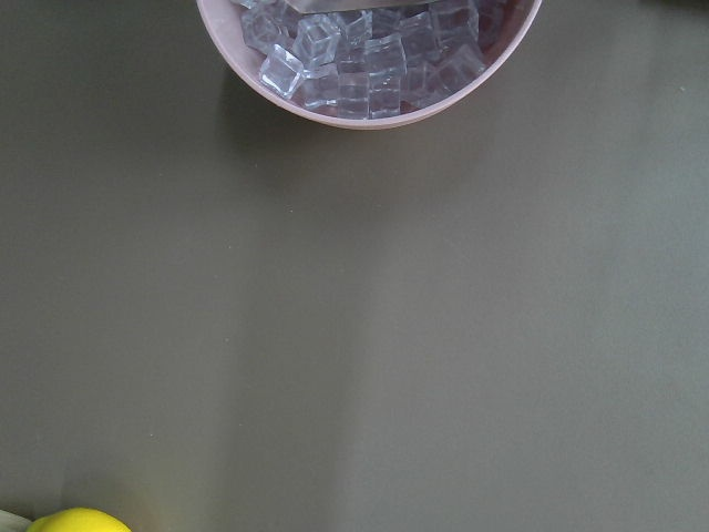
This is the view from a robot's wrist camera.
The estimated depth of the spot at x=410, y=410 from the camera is 37.4 cm.
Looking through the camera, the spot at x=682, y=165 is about 35.4 cm away.
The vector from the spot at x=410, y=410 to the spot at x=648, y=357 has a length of 17.1 cm.
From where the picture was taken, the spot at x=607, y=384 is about 36.0 cm away.
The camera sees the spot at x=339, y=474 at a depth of 38.0 cm.
